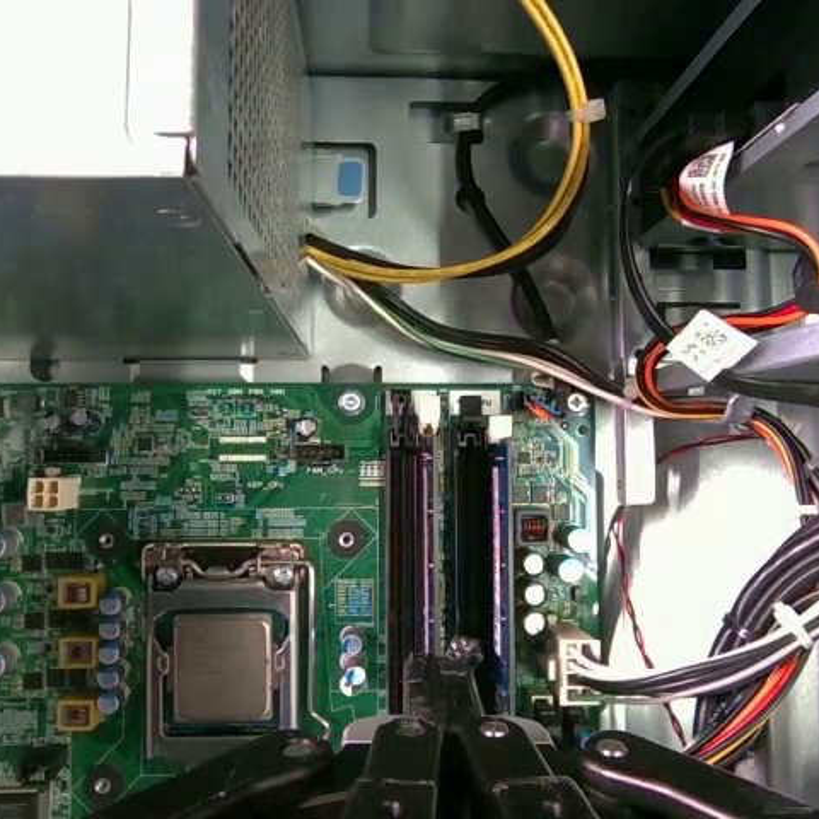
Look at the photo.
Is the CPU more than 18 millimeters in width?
Yes.
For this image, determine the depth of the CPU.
Roughly 205 millimeters.
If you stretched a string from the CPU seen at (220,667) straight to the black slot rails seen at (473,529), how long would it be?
Roughly 88 millimeters.
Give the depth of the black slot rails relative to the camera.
Roughly 206 millimeters.
